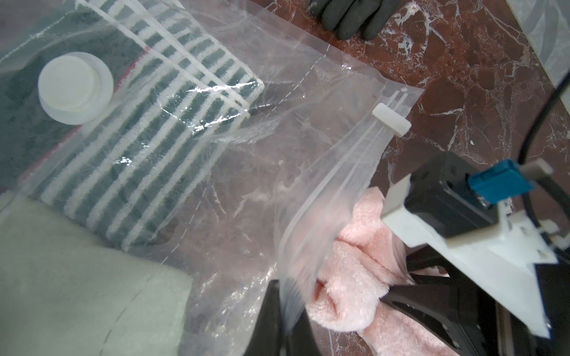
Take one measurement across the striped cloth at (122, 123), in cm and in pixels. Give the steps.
Real size: about 19.2 cm
Edge pixels: (67, 216), (187, 17)
Size in the image = sqrt((187 - 67)^2 + (216 - 17)^2) = 232 px
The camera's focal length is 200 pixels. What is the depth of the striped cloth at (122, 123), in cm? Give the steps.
Distance from the camera = focal length * real size / size in the image = 200 * 19.2 / 232 = 16.6 cm
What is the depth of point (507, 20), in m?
0.320
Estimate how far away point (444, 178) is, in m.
0.093
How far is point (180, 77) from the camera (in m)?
0.166
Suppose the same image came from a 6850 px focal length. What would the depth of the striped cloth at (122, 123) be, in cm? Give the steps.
Distance from the camera = focal length * real size / size in the image = 6850 * 19.2 / 232 = 566.9 cm
